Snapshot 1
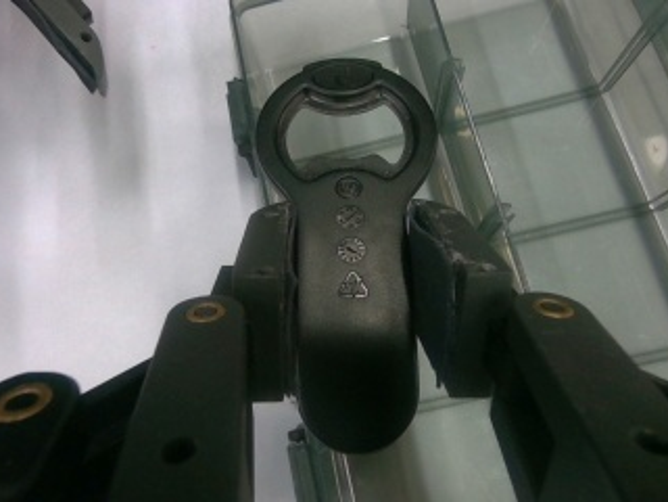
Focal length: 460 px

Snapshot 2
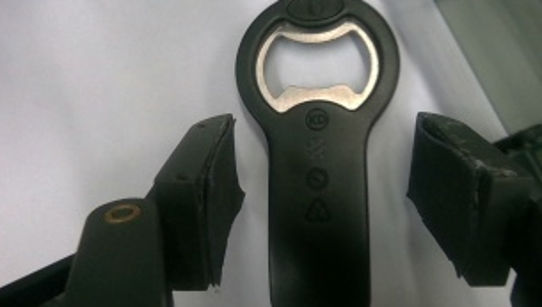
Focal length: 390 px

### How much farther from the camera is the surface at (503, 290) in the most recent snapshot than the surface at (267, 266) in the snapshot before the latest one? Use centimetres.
2 cm

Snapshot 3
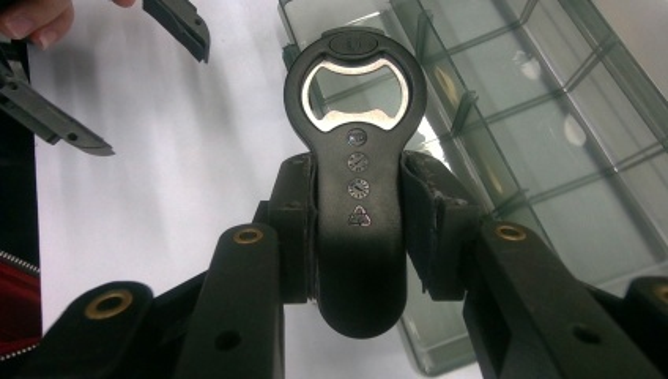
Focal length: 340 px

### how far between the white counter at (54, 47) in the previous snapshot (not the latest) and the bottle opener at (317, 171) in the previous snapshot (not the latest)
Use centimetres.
10 cm

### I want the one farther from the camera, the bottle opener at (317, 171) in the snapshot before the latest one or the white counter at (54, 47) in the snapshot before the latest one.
The white counter

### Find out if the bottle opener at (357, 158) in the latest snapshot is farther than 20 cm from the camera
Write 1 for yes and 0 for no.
0

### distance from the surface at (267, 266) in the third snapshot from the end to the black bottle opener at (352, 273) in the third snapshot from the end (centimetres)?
2 cm

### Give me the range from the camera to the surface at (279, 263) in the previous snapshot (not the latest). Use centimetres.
10 cm

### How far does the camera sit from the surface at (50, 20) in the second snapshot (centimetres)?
13 cm

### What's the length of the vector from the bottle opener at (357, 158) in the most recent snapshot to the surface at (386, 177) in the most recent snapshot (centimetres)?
1 cm

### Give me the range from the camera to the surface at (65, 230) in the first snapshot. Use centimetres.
18 cm

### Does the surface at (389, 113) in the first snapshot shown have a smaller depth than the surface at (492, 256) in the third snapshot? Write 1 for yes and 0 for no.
0

